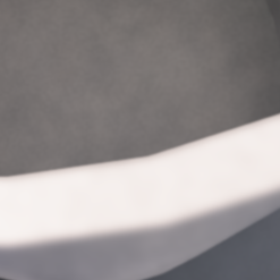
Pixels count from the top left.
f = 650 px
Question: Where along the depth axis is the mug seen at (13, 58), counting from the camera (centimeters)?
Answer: About 12.0 centimeters from the camera.

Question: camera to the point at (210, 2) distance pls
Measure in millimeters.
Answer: About 124 millimeters from the camera.

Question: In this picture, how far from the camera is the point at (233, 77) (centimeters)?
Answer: About 12.0 centimeters.

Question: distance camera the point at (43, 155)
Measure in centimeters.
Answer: 11.6 centimeters.

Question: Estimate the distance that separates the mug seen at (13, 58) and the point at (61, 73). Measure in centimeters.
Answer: approx 1.0 centimeters

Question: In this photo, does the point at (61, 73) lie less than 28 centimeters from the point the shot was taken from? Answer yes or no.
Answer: Yes

